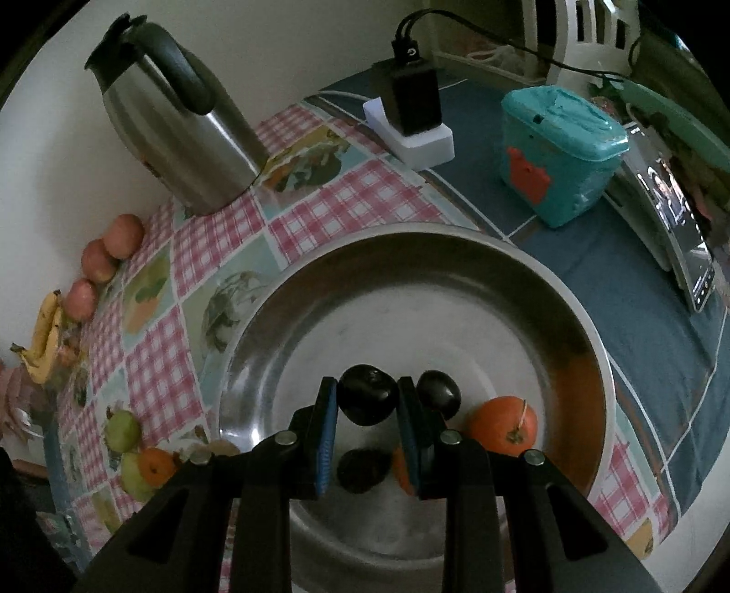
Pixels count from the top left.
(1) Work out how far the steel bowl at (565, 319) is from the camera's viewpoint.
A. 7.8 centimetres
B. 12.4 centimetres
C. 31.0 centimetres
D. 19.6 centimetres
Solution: B
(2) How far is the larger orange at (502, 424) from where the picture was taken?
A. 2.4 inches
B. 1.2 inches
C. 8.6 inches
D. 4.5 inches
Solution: D
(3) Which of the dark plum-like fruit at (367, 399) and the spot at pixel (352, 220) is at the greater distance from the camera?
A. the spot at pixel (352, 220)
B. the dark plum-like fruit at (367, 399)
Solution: A
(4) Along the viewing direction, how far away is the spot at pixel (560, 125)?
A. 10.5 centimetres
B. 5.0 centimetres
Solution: A
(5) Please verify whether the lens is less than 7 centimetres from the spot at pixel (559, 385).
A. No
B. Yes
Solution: A
